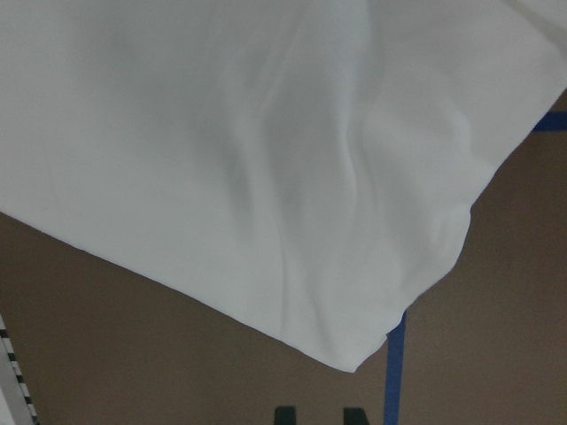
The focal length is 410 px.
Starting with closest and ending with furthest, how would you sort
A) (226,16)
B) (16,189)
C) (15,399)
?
1. (226,16)
2. (16,189)
3. (15,399)

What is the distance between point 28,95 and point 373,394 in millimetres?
277

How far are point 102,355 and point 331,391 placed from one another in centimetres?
15.9

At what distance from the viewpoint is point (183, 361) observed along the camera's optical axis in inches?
10.92

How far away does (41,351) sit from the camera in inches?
11.16

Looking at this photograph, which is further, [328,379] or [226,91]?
[328,379]

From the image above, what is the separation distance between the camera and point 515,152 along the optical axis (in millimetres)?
211

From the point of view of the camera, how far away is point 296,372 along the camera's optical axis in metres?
0.275

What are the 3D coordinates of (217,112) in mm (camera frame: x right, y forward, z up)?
(-35, 215, 52)

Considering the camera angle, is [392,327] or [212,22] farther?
[392,327]

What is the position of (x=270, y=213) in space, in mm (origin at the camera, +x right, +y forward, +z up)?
(-8, 231, -1)

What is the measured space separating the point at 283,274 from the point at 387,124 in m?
0.103

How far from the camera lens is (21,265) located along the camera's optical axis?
0.260m

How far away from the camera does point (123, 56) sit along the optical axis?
20.8 centimetres

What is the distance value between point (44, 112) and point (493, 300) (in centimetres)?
27.6

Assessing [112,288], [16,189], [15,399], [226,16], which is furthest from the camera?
[15,399]

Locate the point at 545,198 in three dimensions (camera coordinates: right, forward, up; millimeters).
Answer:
(139, 218, 7)

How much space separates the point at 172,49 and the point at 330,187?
0.350 ft

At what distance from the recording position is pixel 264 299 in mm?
248

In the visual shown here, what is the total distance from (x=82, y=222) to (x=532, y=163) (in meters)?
0.250

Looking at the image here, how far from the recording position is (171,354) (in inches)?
10.88

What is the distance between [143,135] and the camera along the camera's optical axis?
22.2cm

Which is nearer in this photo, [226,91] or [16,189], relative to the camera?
[226,91]
